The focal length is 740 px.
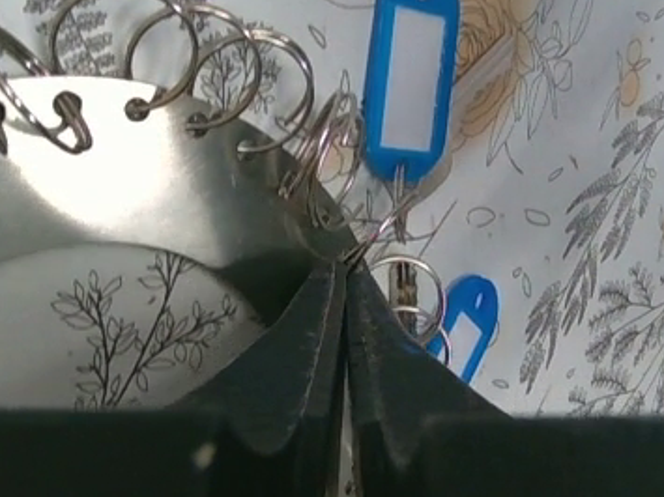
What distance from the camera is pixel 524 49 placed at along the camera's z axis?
185mm

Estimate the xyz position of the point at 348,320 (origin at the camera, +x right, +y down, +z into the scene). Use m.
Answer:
(0.003, 0.011, 0.114)

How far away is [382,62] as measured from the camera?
0.15m

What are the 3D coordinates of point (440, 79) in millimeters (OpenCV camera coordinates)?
(24, -38, 162)

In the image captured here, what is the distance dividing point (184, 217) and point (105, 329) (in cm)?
2.4

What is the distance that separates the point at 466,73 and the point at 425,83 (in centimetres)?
1.6

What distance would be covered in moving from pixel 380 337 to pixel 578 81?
132mm

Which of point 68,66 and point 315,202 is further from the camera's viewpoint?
point 315,202

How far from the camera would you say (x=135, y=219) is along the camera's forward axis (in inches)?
5.02

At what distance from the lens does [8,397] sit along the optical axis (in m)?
0.12

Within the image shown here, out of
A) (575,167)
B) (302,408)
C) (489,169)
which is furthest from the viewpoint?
(575,167)

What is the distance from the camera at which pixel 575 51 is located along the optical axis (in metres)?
0.20

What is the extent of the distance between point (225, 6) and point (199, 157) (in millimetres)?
28

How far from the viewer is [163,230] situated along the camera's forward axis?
0.431 ft

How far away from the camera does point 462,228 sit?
18.4cm

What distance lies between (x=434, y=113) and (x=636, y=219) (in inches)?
4.36

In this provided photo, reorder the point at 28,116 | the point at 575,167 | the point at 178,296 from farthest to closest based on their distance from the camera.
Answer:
the point at 575,167
the point at 178,296
the point at 28,116

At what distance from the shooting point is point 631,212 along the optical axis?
0.776 feet

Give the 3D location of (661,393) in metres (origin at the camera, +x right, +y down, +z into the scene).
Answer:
(0.125, 0.055, 0.279)

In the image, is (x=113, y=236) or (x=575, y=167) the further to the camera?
(x=575, y=167)

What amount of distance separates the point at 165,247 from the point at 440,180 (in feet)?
0.24

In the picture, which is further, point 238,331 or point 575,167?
point 575,167

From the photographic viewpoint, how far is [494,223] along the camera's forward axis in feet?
0.63
